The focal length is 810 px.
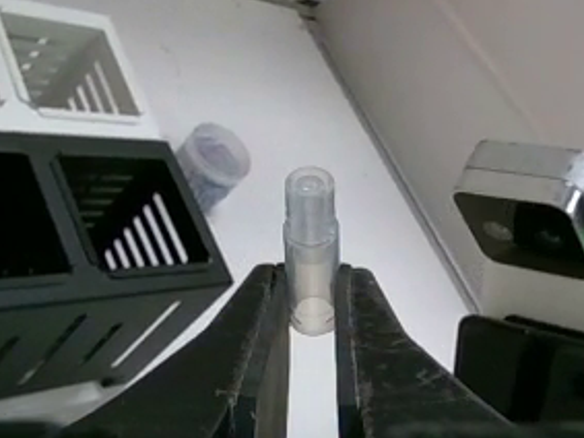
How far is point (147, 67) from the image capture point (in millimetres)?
773

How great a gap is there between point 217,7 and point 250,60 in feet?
0.267

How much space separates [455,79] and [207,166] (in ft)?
1.412

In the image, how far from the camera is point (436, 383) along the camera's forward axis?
0.296 feet

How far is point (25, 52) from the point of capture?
529 mm

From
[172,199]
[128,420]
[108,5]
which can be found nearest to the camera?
[128,420]

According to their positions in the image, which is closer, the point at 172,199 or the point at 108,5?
the point at 172,199

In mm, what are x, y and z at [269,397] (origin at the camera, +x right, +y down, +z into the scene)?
(-2, 20, 93)

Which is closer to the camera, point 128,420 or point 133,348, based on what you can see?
point 128,420

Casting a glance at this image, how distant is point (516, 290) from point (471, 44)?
743 mm

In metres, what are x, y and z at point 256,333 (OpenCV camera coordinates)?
(-0.004, 0.015, 0.107)

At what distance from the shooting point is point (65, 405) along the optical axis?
20.20 inches

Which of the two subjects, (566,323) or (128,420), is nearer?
(128,420)

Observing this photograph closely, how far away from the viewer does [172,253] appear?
49.7cm

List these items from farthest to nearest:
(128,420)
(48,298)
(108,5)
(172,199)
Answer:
1. (108,5)
2. (172,199)
3. (48,298)
4. (128,420)

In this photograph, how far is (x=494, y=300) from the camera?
27.4 cm

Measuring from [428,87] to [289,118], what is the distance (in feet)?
0.721

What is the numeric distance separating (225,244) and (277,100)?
0.804ft

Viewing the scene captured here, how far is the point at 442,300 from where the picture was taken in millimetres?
853

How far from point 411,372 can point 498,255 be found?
18.3cm

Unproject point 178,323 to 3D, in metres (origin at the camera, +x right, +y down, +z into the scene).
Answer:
(-0.067, 0.062, 0.492)

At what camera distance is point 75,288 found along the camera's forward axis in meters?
0.405

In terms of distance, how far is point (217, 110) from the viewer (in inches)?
31.56
